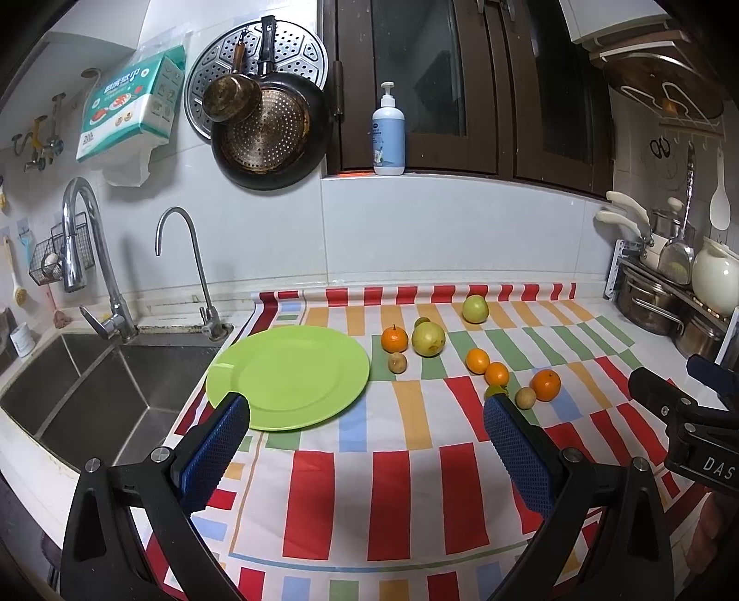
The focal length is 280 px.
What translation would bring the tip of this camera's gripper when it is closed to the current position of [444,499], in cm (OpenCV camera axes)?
(7.0, 13.1, 7.7)

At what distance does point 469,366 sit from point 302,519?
27.8cm

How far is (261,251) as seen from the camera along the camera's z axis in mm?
526

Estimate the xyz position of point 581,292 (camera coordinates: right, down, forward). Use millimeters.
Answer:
(536, -53, 557)

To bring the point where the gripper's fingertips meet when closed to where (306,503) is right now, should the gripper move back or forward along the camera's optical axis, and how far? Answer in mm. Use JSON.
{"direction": "forward", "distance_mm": 80}

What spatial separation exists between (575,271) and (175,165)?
0.933m

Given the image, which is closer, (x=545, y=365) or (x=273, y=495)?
(x=273, y=495)

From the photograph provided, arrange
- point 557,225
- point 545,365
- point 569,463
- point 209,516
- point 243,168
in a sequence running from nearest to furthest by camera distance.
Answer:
point 569,463
point 209,516
point 545,365
point 243,168
point 557,225

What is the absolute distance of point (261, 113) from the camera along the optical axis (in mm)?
362

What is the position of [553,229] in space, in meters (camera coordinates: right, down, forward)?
(0.413, -0.188, 0.509)

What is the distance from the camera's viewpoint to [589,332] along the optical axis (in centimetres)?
42.9

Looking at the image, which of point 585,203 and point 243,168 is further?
point 585,203

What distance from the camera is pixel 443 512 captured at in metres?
0.197

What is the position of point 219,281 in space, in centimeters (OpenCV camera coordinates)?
(-31.6, -7.0, 55.2)

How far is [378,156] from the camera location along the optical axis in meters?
0.462

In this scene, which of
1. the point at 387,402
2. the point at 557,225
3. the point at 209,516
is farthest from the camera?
the point at 557,225

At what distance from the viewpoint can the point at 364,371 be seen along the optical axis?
35.3cm

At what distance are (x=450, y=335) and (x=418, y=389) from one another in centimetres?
14.2

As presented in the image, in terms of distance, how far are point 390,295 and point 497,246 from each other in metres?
0.246

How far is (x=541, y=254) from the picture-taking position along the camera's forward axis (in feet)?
1.764

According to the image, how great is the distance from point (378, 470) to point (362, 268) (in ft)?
1.278

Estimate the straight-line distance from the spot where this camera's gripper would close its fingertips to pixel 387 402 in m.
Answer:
0.210

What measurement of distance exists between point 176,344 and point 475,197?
0.659 metres

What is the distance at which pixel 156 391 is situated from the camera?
52.7 centimetres

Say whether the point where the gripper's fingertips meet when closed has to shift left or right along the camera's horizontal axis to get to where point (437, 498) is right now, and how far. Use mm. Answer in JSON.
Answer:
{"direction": "right", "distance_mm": 64}

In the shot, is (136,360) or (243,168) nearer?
(243,168)

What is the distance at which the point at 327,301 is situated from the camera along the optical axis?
556 millimetres
